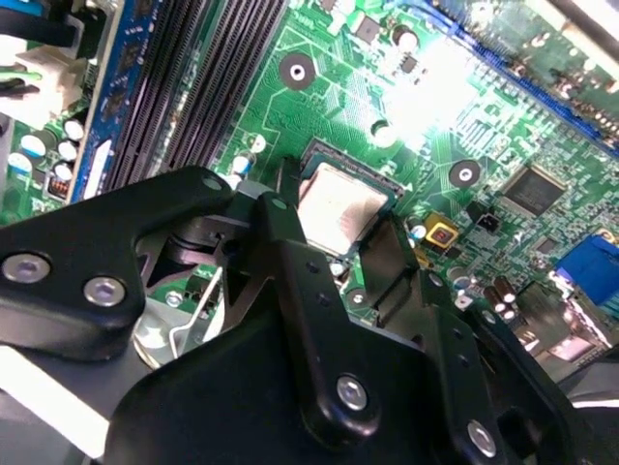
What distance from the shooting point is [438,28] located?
0.121 meters

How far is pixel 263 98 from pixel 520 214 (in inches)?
4.53

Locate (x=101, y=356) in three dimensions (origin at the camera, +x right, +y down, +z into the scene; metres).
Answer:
(-0.035, 0.021, 0.063)

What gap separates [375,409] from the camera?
0.063 metres

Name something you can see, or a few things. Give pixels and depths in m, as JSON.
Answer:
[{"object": "cpu", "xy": [338, 203], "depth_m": 0.148}]

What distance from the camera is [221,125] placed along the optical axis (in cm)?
13.5

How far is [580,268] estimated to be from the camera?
16.3 centimetres

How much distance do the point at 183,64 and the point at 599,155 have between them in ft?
0.512

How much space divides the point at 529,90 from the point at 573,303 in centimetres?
10.7

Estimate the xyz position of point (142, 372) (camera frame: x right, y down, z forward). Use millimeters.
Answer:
(-29, 24, 65)

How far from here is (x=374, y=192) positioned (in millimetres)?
146

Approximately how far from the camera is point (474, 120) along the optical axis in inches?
5.42

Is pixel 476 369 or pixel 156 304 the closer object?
pixel 476 369

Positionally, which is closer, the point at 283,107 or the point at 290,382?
the point at 290,382

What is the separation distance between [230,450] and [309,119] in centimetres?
11.1

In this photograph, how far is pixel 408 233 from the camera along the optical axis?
0.513ft

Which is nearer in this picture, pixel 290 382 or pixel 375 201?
pixel 290 382

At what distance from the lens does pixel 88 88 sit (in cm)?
12.9
